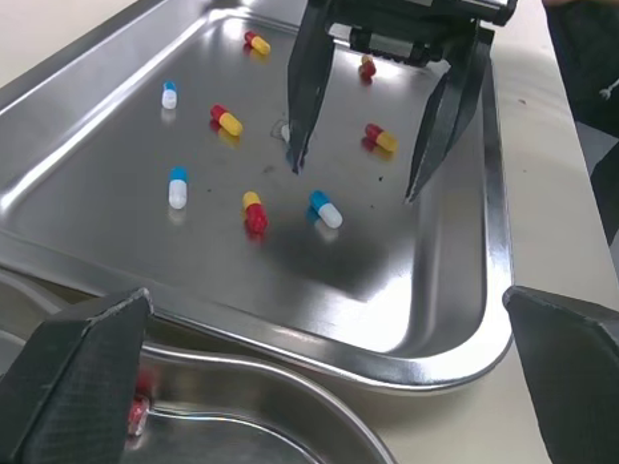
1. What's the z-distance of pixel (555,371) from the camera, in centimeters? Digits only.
8.3
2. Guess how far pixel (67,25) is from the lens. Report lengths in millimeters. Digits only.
303
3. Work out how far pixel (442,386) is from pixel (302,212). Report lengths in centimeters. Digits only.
10.4
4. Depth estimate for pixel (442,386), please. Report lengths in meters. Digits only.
0.140
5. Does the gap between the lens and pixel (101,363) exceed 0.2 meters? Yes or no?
No.
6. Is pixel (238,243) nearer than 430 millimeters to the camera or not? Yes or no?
Yes.
